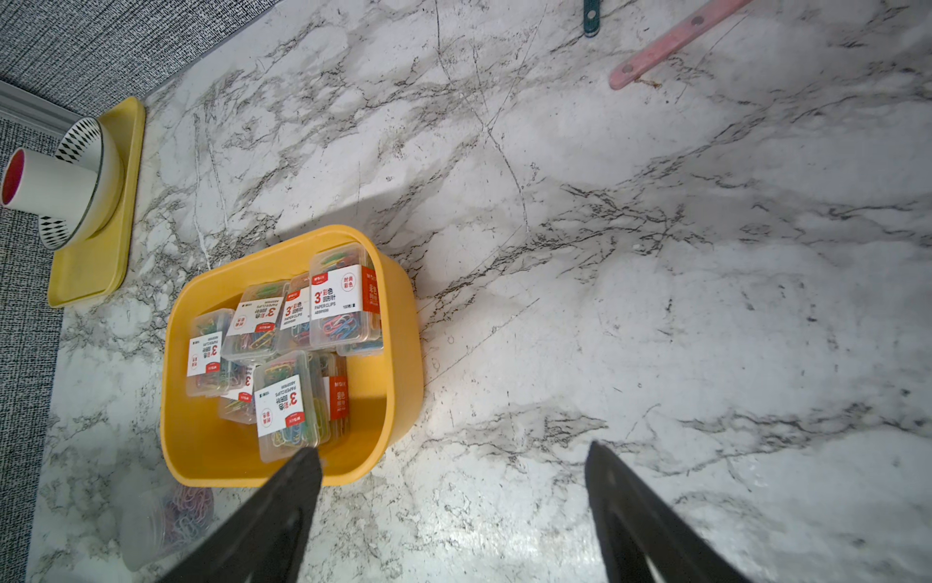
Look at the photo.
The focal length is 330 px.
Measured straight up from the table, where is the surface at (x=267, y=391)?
Its height is 5.5 cm.
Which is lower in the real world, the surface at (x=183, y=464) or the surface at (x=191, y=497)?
It's the surface at (x=191, y=497).
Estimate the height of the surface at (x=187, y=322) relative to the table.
It's 5.5 cm up.
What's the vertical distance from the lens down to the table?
It's 24.4 cm up.
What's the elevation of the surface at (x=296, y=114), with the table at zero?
Its height is 0.0 cm.
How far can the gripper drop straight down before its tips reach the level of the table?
The tips are 14.9 cm up.
